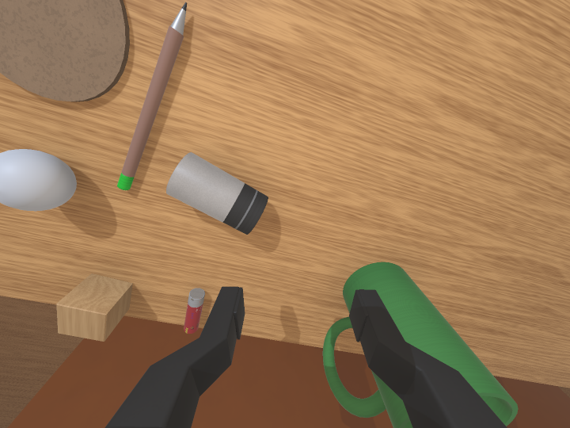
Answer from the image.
Question: The coaster at 64,46 and the block at 93,307: how much farther off is the second one?
A) 0.7 cm
B) 4.8 cm
C) 2.6 cm
D) 1.4 cm
Answer: B

Question: From the camera, how far is the battery at 216,193?
A) 29.4 cm
B) 13.5 cm
C) 139.0 cm
D) 63.9 cm
Answer: B

Question: How far back from the pen at 153,98 is the spot at 370,266 along the optical axis?
A) 7.1 cm
B) 11.2 cm
Answer: A

Question: Which is closer to where the photo was taken from, the spot at 489,230 or the ball at 34,180?
A) the ball at 34,180
B) the spot at 489,230
Answer: A

Question: I need to know which is nearer the camera, the mug at 416,332 or the spot at 237,260.
A) the spot at 237,260
B) the mug at 416,332
Answer: B

